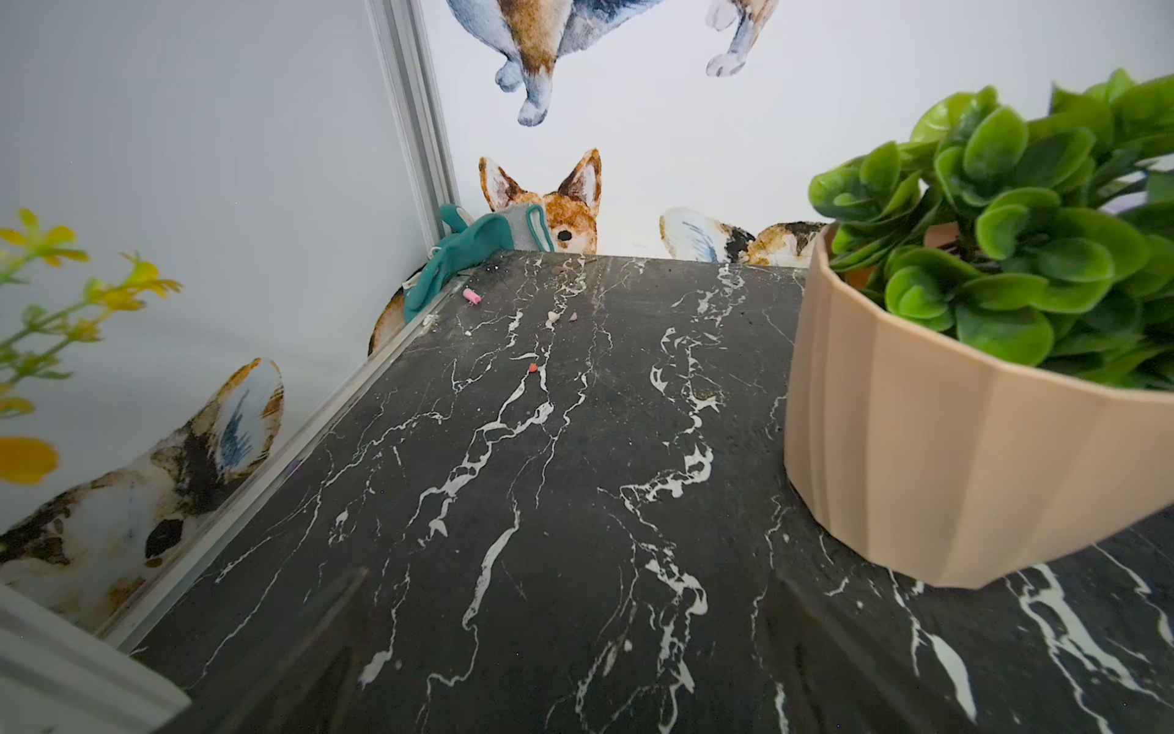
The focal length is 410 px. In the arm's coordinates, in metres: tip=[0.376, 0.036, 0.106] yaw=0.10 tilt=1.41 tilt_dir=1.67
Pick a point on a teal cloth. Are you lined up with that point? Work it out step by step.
Teal cloth: pixel (474, 240)
Going straight down, the gripper lands at: (585, 733)
Error right in the image: about -0.114 m
Error up in the image: about 0.407 m
Image right, in the arm's axes = (cos(yaw), sin(yaw)) = (cos(0.10), sin(0.10)) = (0.995, 0.100)
Image up, in the arm's axes = (-sin(yaw), cos(yaw)) = (-0.100, 0.995)
Move = error right * image right + error up * image up = -0.114 * (0.995, 0.100) + 0.407 * (-0.100, 0.995) = (-0.154, 0.394) m
Target = tip + move = (0.376, 0.036) + (-0.154, 0.394) = (0.222, 0.430) m
Distance to move = sqrt((-0.154)^2 + 0.394^2) = 0.423 m
Lined up (within 0.02 m)? 0.423 >= 0.02, so no
